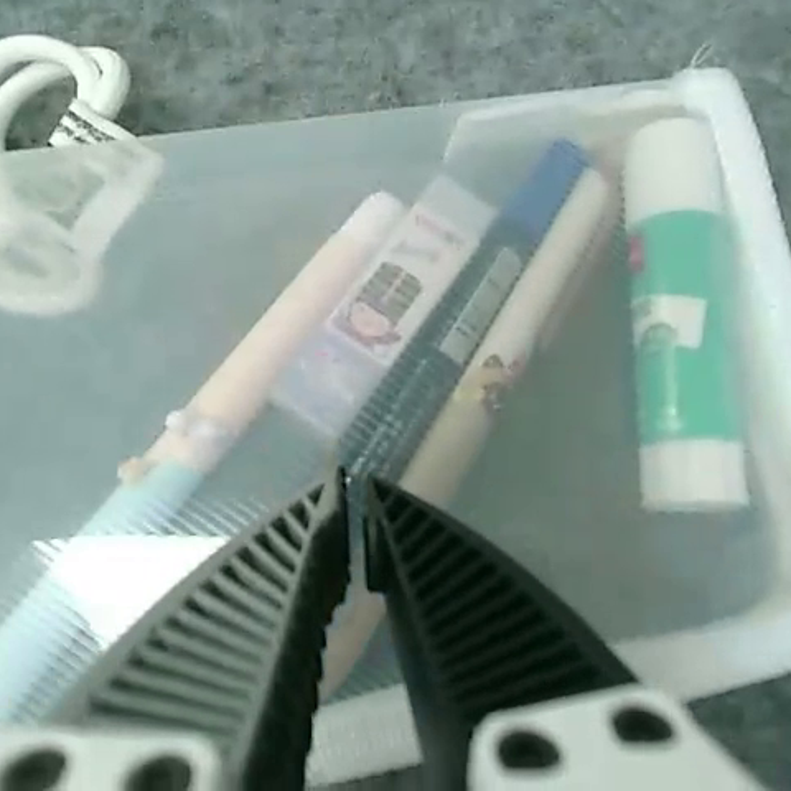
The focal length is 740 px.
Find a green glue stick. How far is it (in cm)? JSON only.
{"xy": [691, 449], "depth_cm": 14.5}
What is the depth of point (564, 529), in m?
0.144
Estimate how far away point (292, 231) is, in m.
0.166
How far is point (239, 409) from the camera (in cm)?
14.8
